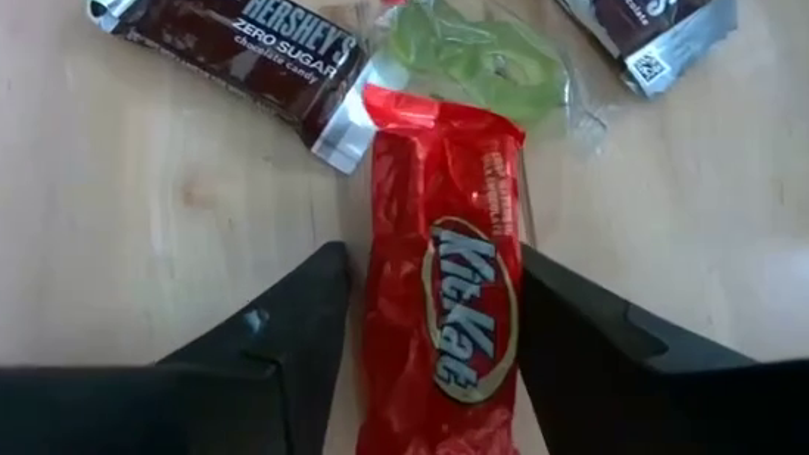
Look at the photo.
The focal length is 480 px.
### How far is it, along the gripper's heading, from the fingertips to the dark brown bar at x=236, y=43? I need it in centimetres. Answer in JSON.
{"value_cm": 2.2}

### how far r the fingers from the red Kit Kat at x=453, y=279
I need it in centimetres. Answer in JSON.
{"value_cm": 2.2}

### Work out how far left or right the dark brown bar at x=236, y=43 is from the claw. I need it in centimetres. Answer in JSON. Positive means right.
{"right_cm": -4.7}

